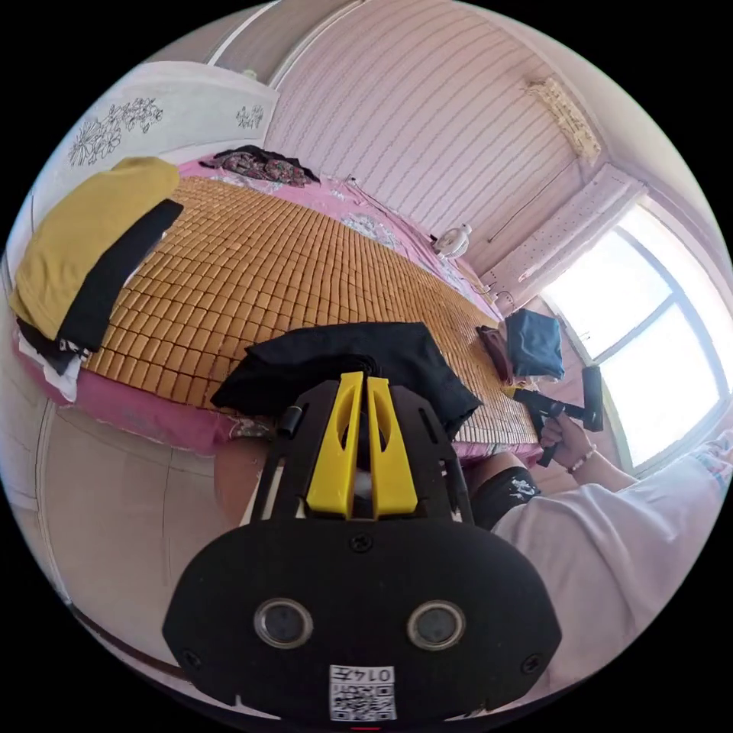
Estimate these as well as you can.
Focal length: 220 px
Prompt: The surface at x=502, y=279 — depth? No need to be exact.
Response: ~177 cm.

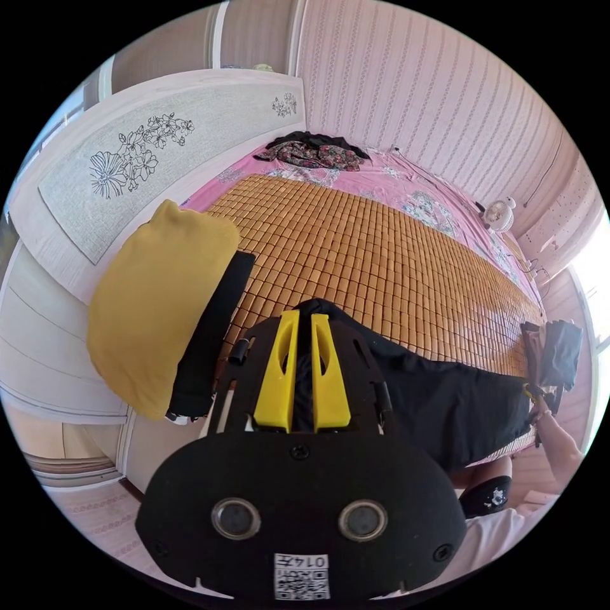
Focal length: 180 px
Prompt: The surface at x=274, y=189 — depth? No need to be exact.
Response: ~51 cm.

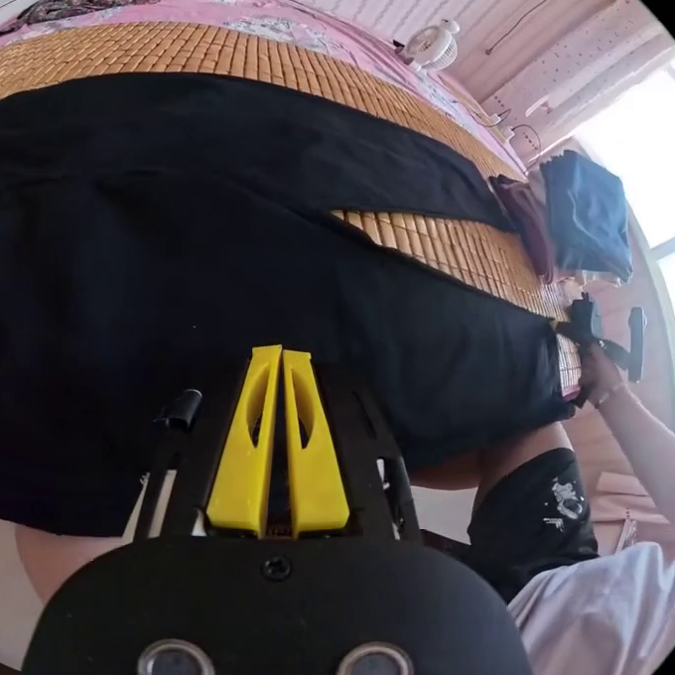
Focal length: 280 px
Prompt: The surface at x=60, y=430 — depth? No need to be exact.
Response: ~10 cm.

